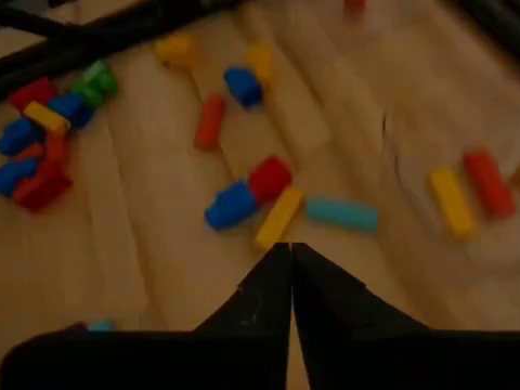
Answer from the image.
> Could you tell me how long the red block @ x=478, y=160 is in the real world in mm? No need to be exact.
About 80 millimeters
> Quick one: depth of the yellow block @ x=288, y=204 in mm? No need to be exact.
About 391 millimeters
> depth from camera for the red block @ x=478, y=160
Use mm. No need to be exact.
About 378 millimeters
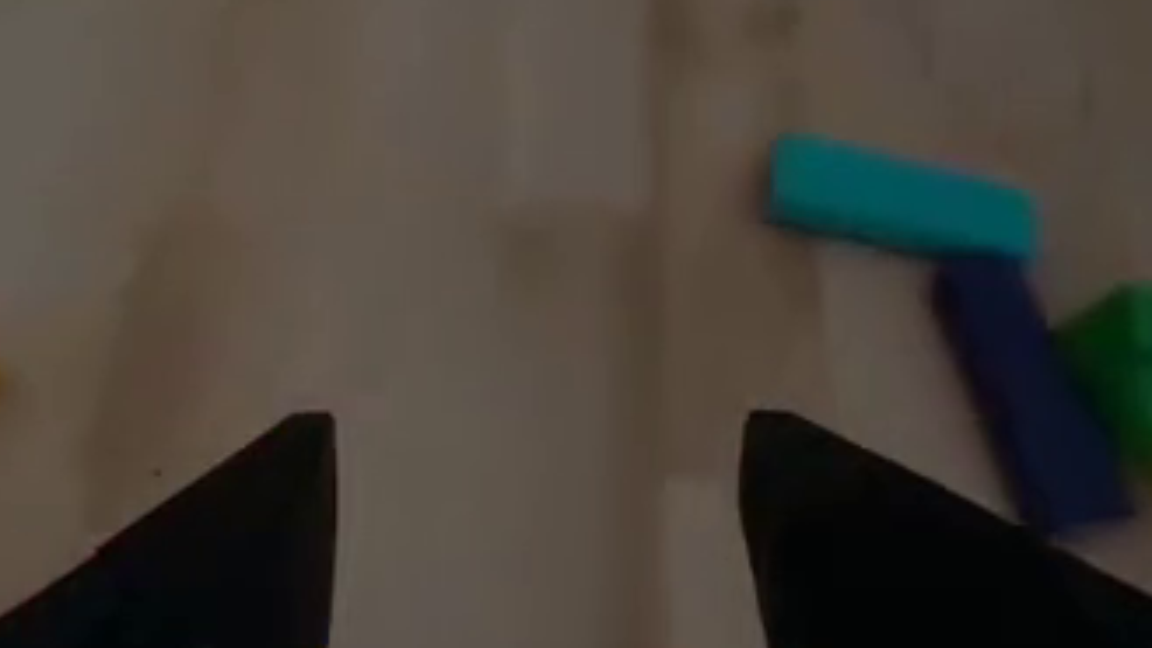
> Could you tell me how long the dark purple block @ x=1045, y=436 is in the real world in mm? No need to be exact.
About 75 millimeters
> Quick one: depth of the dark purple block @ x=1045, y=436 in mm? No need to be exact.
About 286 millimeters
> depth from camera for the blue block @ x=873, y=197
Use mm. No need to be exact.
About 316 millimeters
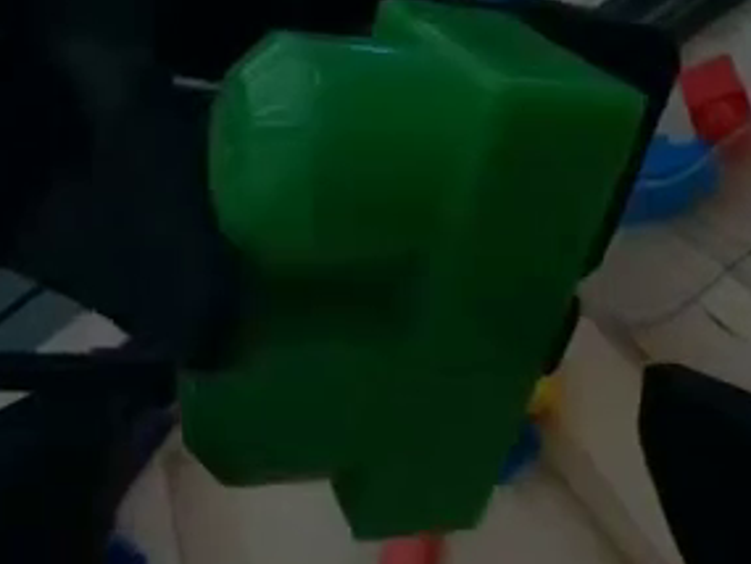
> Could you tell me how long the chunky green block @ x=422, y=143 is in the real world in mm? No need to be exact.
About 62 millimeters
> Quick one: depth of the chunky green block @ x=422, y=143 in mm? No need to be exact.
About 88 millimeters
